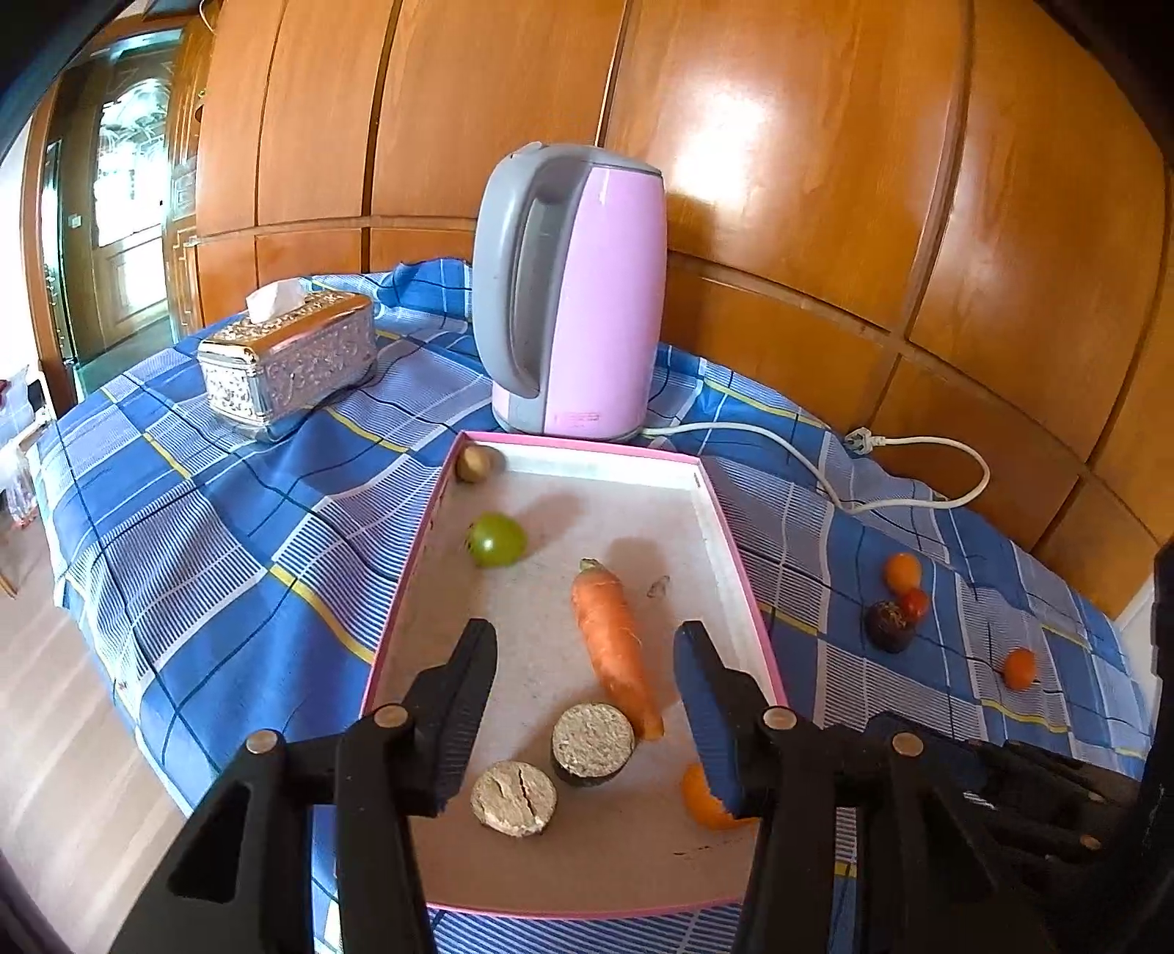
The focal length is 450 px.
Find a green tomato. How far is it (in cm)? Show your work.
Position in the image: (495, 538)
Edge pixels: (466, 539), (526, 539)
Size in pixels = 526 − 466 = 60 px
Real size ≈ 3.5 cm
Depth = focal length × real size ÷ size in pixels = 450 × 3.5 ÷ 60 = 26.2 cm
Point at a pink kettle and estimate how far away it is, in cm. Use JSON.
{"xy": [572, 243], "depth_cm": 26.5}
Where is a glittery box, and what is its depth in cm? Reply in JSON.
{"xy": [266, 372], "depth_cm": 30.0}
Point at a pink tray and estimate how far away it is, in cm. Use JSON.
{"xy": [621, 849], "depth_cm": 15.1}
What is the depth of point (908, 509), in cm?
40.8
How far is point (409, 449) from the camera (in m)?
0.351
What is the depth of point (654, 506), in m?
0.329
